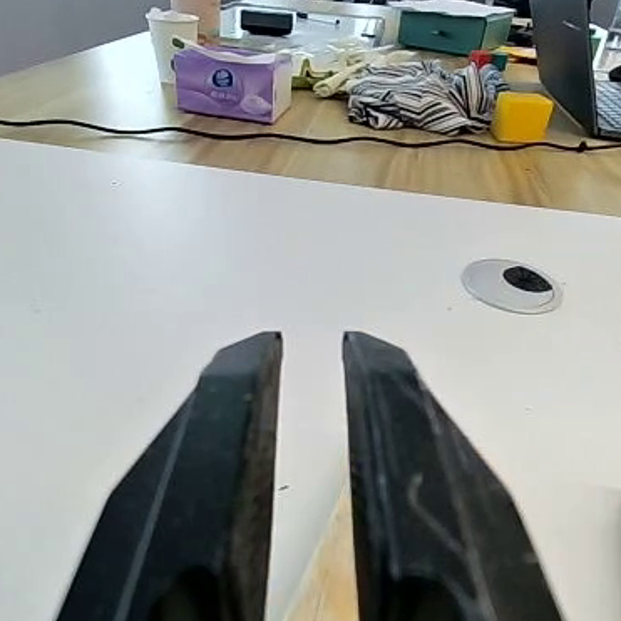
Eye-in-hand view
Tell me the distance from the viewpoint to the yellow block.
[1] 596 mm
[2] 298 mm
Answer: 1
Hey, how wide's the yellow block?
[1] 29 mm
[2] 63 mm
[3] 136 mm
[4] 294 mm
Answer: 2
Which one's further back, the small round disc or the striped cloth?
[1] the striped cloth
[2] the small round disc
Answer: 1
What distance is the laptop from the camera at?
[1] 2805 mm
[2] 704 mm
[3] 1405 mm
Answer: 2
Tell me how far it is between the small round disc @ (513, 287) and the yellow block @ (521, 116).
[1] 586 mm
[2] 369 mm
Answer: 2
